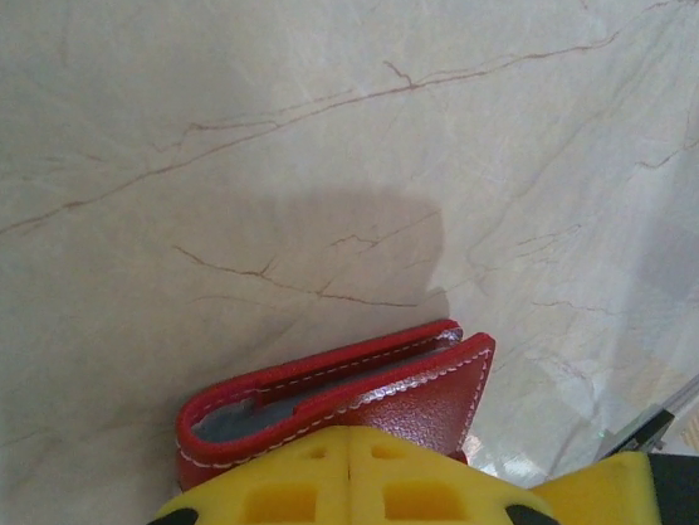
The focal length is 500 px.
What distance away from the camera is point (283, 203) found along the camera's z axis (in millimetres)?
77

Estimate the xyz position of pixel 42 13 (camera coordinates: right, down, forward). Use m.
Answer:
(-0.030, -0.025, 0.048)

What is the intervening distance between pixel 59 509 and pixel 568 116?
128 millimetres

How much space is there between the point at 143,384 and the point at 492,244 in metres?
0.084

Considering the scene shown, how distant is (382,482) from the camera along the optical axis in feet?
0.228

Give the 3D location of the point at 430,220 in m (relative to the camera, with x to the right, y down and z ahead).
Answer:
(0.017, -0.009, 0.102)

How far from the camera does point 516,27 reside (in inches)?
3.53

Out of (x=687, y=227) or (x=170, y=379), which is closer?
(x=170, y=379)

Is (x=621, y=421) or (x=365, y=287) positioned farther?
(x=621, y=421)

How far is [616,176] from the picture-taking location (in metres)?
0.147

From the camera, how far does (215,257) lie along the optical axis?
0.244 feet

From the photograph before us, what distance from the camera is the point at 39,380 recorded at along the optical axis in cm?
6.6

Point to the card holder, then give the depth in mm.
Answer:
(333, 397), 90 mm

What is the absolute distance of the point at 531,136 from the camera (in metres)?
0.110

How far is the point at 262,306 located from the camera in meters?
0.085

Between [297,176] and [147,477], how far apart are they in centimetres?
6.1

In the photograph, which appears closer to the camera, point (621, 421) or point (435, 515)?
point (435, 515)

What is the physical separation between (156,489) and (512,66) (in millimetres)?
104
